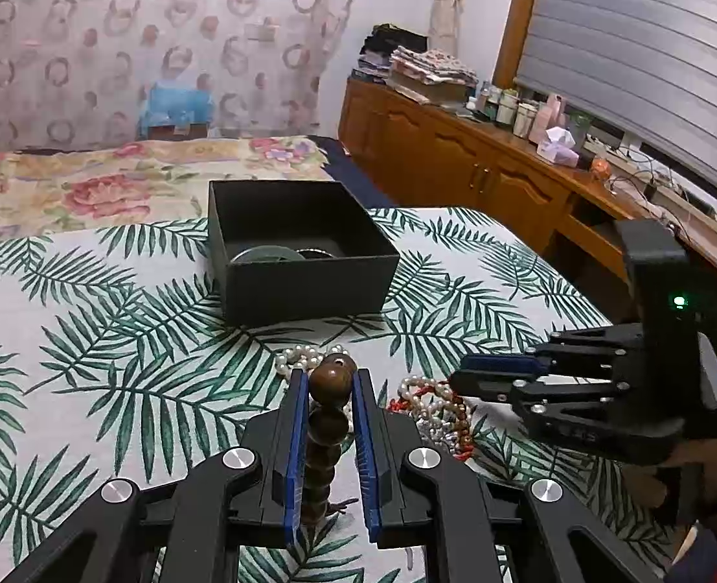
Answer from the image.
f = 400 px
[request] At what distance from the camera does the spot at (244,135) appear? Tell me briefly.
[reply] Depth: 2.03 metres.
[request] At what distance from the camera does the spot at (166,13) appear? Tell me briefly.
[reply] Depth: 1.44 metres.
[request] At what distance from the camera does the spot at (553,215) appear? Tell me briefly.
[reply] Depth: 1.25 metres.
